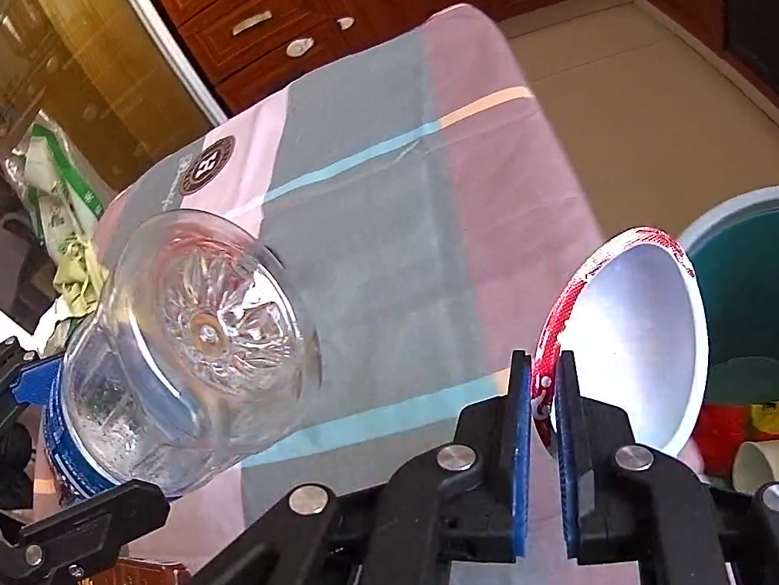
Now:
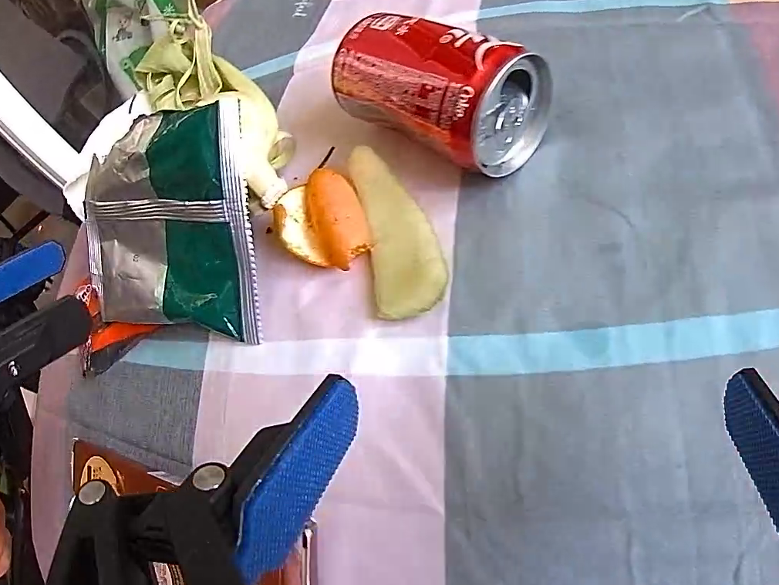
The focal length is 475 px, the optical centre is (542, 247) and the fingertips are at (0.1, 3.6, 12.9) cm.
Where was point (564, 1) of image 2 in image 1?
[321, 169]
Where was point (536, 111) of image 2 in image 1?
[275, 281]
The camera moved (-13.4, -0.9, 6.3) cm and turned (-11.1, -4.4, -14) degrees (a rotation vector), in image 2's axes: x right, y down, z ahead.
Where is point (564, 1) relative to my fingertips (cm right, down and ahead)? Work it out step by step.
In image 1: (321, 169)
Lens distortion: too large to triangulate
Depth by eye ≈ 26.7 cm
Right of the camera ≈ 1.4 cm
Down from the camera ≈ -15.4 cm
From the fingertips = (right, down, depth) - fingertips = (1.4, -15.4, 26.7) - (0.1, 3.6, 12.9) = (1.3, -19.0, 13.8) cm
Between the fingers? no
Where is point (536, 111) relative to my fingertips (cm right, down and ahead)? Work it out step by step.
In image 1: (275, 281)
Lens distortion: too large to triangulate
Depth by eye ≈ 20.4 cm
Right of the camera ≈ -0.2 cm
Down from the camera ≈ -6.0 cm
From the fingertips = (right, down, depth) - fingertips = (-0.2, -6.0, 20.4) - (0.1, 3.6, 12.9) = (-0.3, -9.6, 7.5) cm
Between the fingers? no
